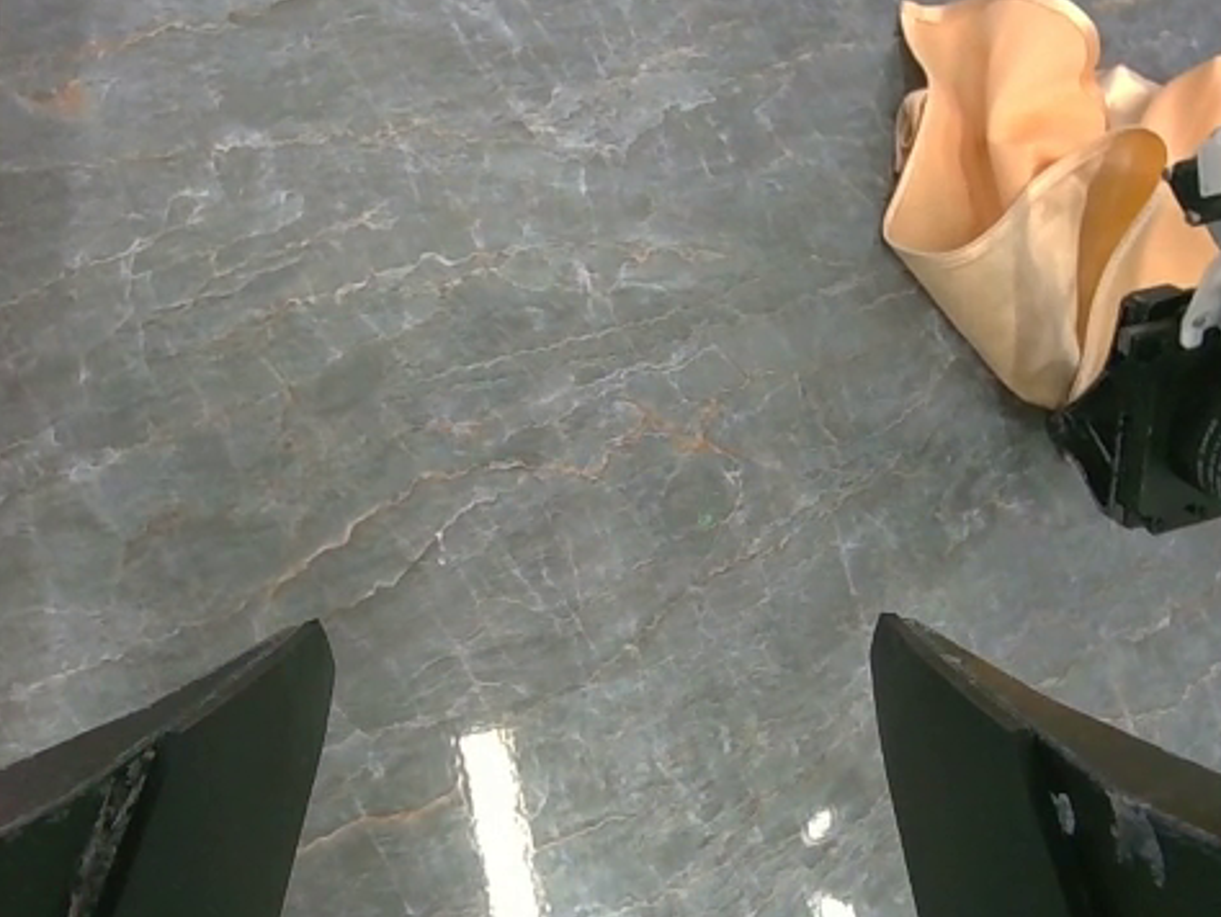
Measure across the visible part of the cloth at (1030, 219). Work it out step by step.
Physical size ≈ 16.4 cm
Endpoints: (980, 353), (1097, 40)
Apparent size = √((1097 − 980)² + (353 − 40)²) = 334 px
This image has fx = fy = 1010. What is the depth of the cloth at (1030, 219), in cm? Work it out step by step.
Distance = focal length × physical size / apparent size = 1010 × 16.4 / 334 = 49.6 cm
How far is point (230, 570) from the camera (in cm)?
33.1
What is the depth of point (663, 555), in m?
0.400
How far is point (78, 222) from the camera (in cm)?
33.0
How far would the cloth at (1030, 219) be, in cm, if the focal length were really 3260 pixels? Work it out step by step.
Distance = focal length × physical size / apparent size = 3260 × 16.4 / 334 = 160.1 cm
